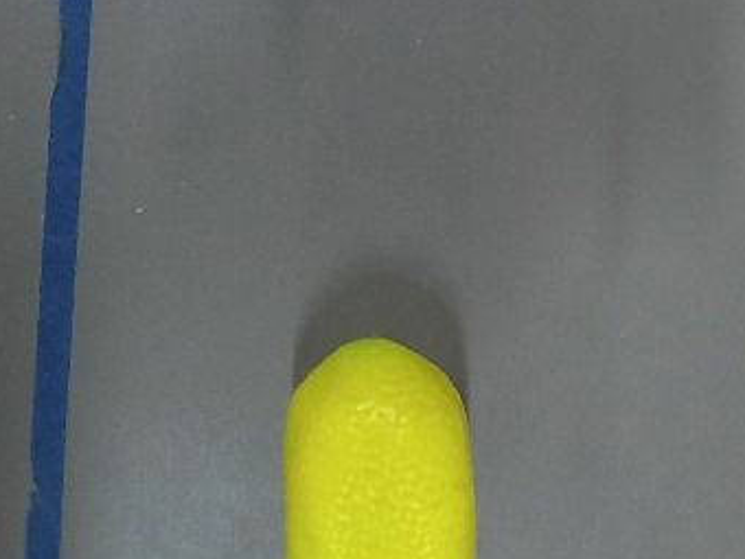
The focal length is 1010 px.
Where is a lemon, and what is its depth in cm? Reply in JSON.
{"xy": [377, 448], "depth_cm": 26.0}
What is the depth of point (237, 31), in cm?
29.6
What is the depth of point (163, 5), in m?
0.295
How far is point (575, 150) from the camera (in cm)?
30.4
